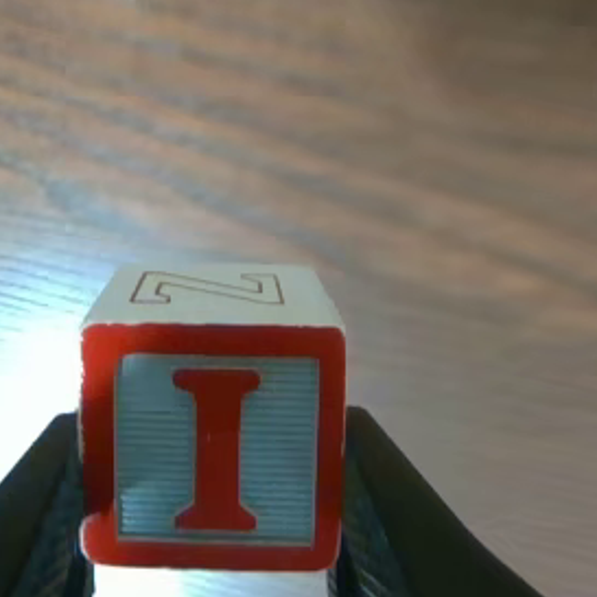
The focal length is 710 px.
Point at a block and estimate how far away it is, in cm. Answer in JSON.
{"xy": [213, 399], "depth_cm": 7.9}
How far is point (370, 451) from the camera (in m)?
0.08
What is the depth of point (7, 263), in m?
0.25
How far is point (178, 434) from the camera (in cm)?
7.9
